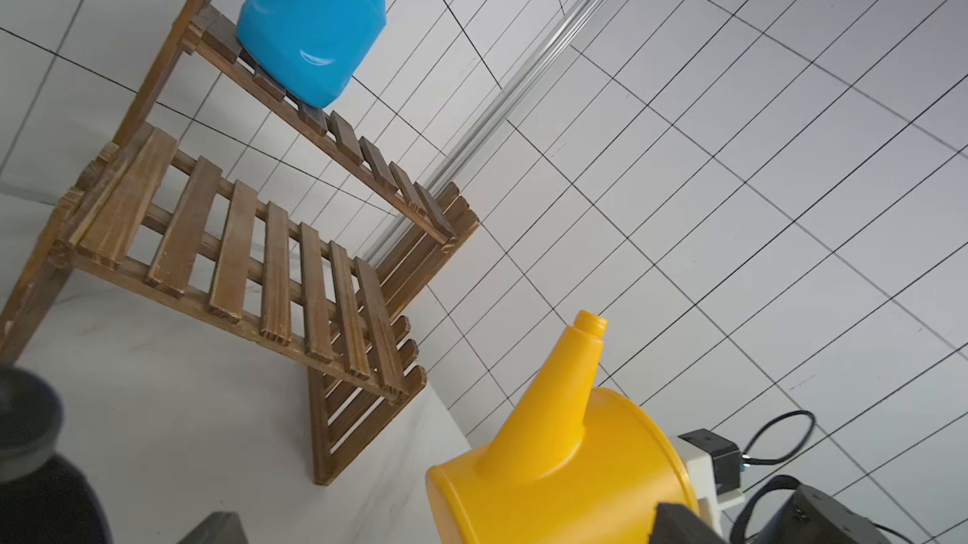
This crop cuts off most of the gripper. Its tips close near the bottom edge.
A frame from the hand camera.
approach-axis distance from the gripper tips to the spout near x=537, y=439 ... 7.2cm
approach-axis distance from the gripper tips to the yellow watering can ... 5.7cm
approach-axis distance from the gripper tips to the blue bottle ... 30.7cm
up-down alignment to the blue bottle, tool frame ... 11.1cm up
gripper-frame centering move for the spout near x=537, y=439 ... 4.7cm to the right, 5.0cm down
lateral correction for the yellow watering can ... right
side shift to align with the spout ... 4.7cm to the right
